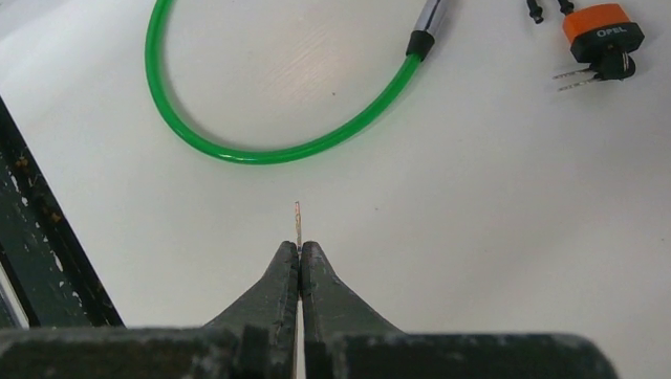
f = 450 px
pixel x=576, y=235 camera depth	13.6 inches.
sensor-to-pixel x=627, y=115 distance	14.6 inches.
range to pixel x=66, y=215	15.7 inches.
